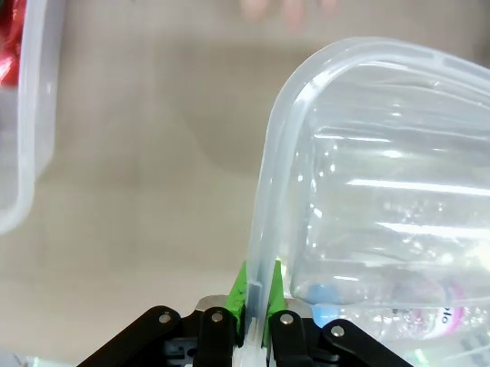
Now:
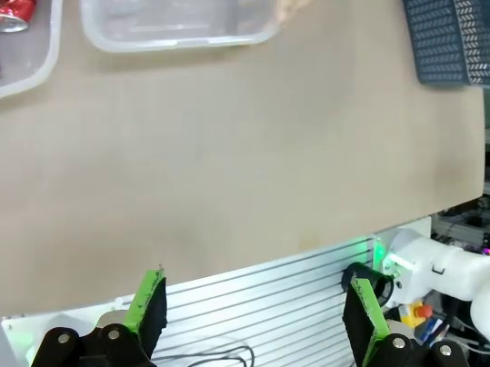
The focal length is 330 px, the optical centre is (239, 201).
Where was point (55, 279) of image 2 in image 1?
[57, 342]
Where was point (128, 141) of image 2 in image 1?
[146, 248]
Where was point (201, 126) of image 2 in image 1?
[239, 246]
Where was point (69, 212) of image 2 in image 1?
[75, 298]
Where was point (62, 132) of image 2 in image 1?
[68, 222]
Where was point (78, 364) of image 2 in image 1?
on the gripper
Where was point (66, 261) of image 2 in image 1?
[70, 333]
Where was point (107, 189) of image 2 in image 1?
[117, 288]
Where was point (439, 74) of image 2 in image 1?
out of view
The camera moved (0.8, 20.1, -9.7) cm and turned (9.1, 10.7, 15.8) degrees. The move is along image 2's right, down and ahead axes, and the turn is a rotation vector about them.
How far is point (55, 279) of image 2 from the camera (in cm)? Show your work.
Match in image 1: (57, 342)
Lens distortion: too large to triangulate
Estimated depth: about 37.3 cm
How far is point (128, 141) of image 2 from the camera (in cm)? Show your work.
Match in image 1: (146, 248)
Lens distortion: too large to triangulate
Estimated depth: about 38.5 cm
